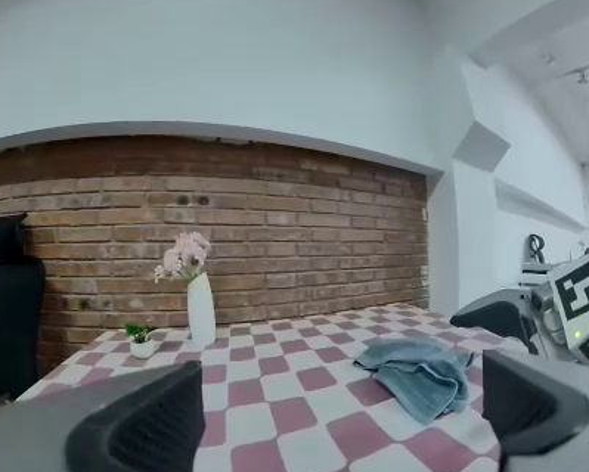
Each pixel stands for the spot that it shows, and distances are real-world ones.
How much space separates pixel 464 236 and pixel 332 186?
0.69 meters

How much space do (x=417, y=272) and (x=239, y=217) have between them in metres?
0.89

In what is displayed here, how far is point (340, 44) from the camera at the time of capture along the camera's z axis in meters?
0.85

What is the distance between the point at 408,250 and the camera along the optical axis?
1012 millimetres

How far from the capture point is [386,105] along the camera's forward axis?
88.1 centimetres

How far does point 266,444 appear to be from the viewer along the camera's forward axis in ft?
0.78

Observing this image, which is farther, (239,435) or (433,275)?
(433,275)

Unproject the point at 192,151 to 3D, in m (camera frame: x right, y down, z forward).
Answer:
(-0.388, -0.315, 0.806)

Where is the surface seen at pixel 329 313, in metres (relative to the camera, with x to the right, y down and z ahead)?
(0.139, 0.321, 0.875)

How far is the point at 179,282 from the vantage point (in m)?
0.76

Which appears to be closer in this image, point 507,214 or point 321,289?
point 321,289

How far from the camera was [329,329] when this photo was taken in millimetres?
691

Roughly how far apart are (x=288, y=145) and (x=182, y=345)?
76.3cm

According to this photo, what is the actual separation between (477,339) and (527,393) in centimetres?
61.5

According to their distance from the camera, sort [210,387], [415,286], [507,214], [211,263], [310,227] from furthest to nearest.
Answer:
[507,214] > [415,286] > [310,227] > [211,263] > [210,387]

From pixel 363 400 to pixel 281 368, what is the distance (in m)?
0.21

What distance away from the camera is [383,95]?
882 mm

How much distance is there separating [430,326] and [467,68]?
129.6cm

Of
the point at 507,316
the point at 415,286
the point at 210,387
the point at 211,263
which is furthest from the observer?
the point at 415,286

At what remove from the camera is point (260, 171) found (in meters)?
0.86

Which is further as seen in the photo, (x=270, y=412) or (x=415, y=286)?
(x=415, y=286)

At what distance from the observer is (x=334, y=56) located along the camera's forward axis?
32.72 inches

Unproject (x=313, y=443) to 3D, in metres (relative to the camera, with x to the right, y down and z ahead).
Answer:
(0.012, 0.281, 0.233)
